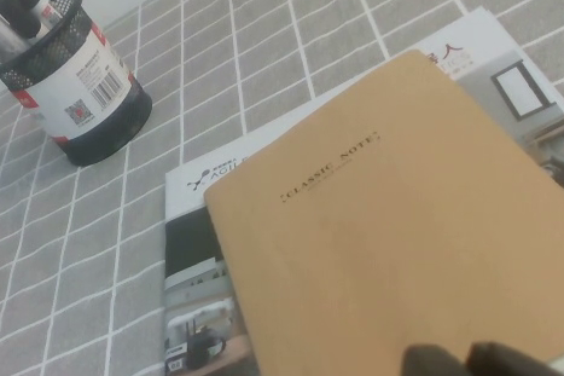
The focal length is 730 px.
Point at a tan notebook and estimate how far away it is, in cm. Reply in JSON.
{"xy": [377, 247], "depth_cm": 32.0}
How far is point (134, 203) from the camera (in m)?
0.497
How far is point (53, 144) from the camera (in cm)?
63.5
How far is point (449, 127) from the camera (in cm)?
34.1
